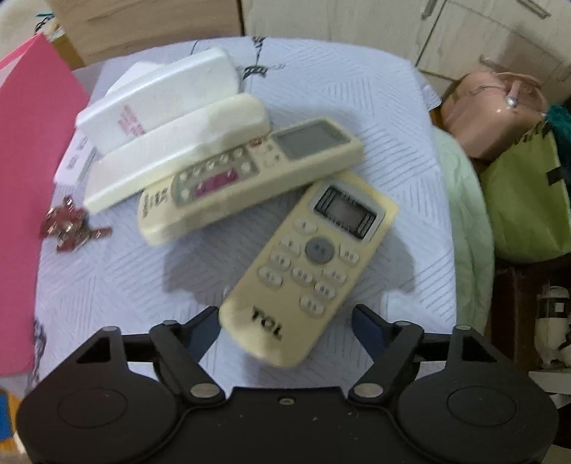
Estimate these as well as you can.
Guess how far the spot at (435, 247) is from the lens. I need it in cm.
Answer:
16.9 cm
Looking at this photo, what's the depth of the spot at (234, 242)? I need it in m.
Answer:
0.172 m
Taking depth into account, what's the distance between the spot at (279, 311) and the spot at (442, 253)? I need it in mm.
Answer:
117 mm
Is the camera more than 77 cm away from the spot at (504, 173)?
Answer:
No
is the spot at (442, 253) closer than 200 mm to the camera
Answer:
Yes
